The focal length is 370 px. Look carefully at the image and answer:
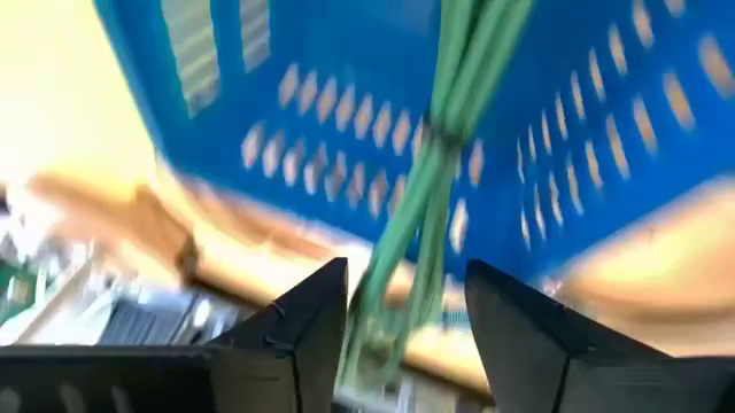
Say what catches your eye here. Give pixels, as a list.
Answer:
- bundled green cable (431, 189)

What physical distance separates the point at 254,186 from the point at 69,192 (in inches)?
8.87

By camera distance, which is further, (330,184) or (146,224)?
(146,224)

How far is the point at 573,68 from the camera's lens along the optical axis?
10.6cm

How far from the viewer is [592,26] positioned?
9.8cm

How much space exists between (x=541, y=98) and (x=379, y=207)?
0.06 meters

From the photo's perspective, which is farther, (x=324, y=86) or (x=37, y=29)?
(x=37, y=29)

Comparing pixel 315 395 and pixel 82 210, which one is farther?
pixel 82 210

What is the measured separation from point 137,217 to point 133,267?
2.97 inches

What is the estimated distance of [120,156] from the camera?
24.4cm

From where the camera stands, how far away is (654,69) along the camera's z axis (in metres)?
0.08

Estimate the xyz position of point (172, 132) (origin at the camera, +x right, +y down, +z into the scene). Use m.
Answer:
(-0.054, -0.021, 0.100)

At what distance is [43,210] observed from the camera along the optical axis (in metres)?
0.28

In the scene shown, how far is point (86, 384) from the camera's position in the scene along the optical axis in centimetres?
3.6

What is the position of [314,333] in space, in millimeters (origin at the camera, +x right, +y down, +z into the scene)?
(-11, 23, 69)

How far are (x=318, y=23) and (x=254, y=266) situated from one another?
9.55 inches

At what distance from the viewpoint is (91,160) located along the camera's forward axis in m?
0.26

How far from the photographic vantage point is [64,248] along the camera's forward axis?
0.33 metres
